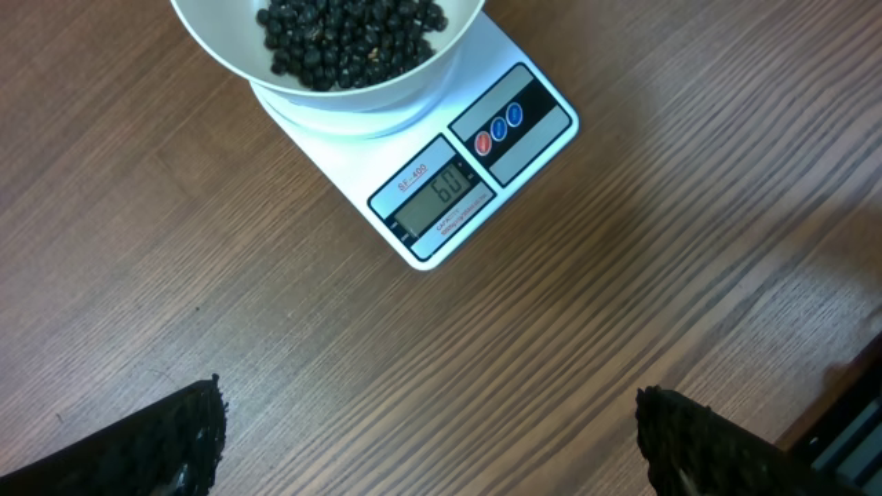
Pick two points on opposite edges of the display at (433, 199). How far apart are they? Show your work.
Real size ~ 5.2 cm
Edge pixels: (404, 228), (461, 174)
Size in pixels = sqrt((461 - 404)**2 + (228 - 174)**2) = 79 px
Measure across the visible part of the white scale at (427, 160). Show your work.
Real size ~ 15.1 cm
Edge pixels: (335, 185), (501, 31)
Size in pixels = sqrt((501 - 335)**2 + (185 - 31)**2) = 226 px
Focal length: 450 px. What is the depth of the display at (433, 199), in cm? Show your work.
Depth = focal length * real size / size in pixels = 450 * 5.2 / 79 = 29.6 cm
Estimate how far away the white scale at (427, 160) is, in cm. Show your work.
Depth = focal length * real size / size in pixels = 450 * 15.1 / 226 = 30.1 cm
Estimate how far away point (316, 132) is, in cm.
28.4
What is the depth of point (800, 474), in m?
0.061
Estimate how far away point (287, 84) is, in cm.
26.9
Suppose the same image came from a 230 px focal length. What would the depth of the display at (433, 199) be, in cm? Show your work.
Depth = focal length * real size / size in pixels = 230 * 5.2 / 79 = 15.1 cm
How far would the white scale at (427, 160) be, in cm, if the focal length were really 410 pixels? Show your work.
Depth = focal length * real size / size in pixels = 410 * 15.1 / 226 = 27.4 cm
